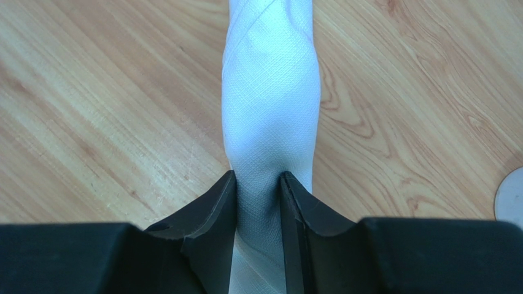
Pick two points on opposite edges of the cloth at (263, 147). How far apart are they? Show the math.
True span ≈ 4.7 cm
Opposite edges: (225, 147), (314, 147)
Span in pixels = 314 - 225 = 89 px
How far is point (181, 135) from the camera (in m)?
0.163
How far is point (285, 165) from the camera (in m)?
0.134
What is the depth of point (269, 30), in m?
0.129
